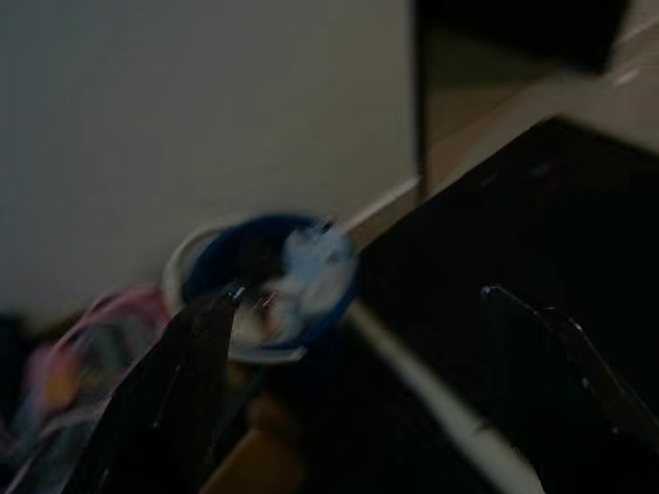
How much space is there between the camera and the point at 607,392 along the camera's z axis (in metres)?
0.07

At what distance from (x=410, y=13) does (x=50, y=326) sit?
875 mm

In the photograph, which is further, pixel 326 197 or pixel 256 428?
pixel 326 197

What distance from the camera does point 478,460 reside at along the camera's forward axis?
77.3 centimetres

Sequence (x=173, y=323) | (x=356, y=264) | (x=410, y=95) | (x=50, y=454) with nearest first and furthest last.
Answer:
(x=173, y=323) → (x=50, y=454) → (x=356, y=264) → (x=410, y=95)

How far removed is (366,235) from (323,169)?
250 mm

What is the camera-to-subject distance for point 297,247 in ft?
2.57

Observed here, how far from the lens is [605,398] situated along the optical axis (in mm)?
68

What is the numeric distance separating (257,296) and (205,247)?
0.14 m

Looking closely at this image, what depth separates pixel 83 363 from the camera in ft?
2.00

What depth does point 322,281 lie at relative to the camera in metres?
0.74

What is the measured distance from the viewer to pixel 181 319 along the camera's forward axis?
0.09 metres

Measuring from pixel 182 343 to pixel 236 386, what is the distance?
1.886 ft

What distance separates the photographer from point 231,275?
793 mm

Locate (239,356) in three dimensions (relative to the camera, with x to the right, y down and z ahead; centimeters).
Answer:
(-13.4, 16.5, 64.3)

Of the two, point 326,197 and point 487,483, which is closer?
point 487,483

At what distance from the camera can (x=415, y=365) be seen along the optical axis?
89.5cm

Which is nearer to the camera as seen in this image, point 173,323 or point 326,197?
point 173,323

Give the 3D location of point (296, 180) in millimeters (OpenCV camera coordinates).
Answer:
(-69, -138, 885)

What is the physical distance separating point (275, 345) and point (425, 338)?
38.3 centimetres

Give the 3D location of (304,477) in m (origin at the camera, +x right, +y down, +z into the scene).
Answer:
(-0.048, 0.440, 0.814)

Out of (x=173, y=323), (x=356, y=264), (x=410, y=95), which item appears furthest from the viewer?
(x=410, y=95)
